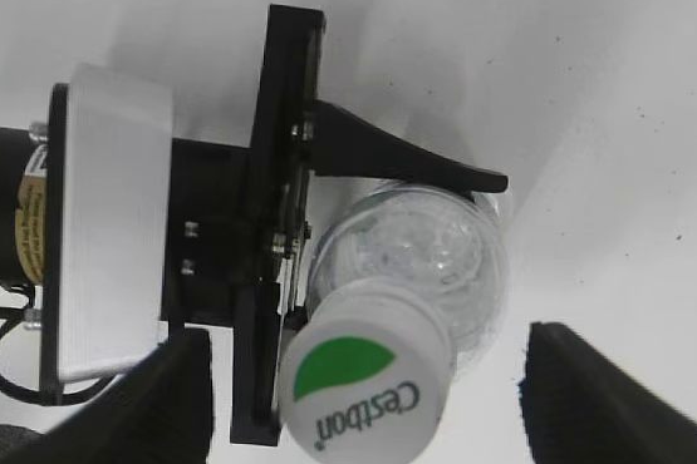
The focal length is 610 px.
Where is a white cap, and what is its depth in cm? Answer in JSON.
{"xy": [368, 366], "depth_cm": 10.3}
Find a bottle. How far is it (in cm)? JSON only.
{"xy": [379, 297], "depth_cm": 11.2}
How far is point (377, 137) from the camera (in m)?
0.196
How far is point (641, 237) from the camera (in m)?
0.259
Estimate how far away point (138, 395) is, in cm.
9.0
